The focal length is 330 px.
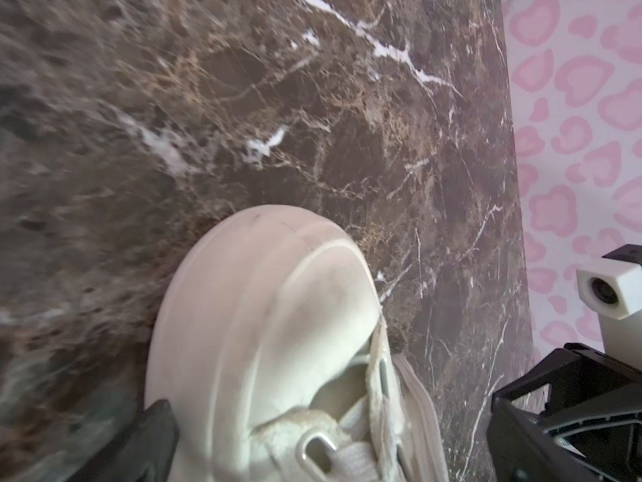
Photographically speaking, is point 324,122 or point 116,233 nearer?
point 116,233

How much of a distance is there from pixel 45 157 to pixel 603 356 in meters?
0.349

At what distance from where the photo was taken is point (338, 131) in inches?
7.80

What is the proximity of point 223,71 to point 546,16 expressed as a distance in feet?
2.085

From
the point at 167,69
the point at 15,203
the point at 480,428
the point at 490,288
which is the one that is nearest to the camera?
the point at 15,203

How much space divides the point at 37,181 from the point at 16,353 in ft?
0.148

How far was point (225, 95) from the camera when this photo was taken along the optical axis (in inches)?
5.56

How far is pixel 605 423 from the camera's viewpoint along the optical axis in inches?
7.87

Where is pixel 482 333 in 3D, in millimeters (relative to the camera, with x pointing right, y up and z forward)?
(195, -105, 397)

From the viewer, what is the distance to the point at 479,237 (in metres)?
0.398

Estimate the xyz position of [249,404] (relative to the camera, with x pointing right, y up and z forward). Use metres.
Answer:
(-0.020, -0.043, 0.095)

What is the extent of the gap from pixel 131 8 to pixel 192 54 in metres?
0.023

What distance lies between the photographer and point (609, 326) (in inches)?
9.47

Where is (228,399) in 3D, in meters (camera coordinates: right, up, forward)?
(-0.026, -0.042, 0.095)

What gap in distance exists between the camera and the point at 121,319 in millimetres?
112

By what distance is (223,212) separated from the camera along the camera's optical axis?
14.0cm

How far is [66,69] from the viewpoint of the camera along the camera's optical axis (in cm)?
10.1

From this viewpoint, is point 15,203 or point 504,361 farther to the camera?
point 504,361

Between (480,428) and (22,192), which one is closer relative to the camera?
(22,192)

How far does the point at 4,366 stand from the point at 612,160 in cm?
73.7

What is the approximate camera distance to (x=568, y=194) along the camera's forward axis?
22.91 inches

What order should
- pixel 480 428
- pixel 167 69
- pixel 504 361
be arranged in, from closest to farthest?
pixel 167 69 < pixel 480 428 < pixel 504 361

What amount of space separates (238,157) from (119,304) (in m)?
0.071
